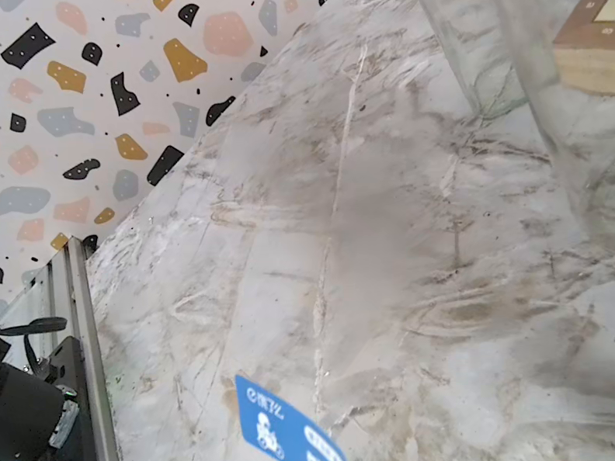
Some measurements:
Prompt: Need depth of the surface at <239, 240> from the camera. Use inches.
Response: approx. 17.5 inches

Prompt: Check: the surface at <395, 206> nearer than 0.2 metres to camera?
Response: nope

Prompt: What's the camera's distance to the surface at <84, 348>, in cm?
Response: approx. 50.3 centimetres

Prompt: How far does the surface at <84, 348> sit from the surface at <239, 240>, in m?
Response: approx. 0.191 metres

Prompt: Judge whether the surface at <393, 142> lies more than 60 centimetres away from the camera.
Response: nope

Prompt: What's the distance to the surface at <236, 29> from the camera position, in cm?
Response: approx. 69.6 centimetres

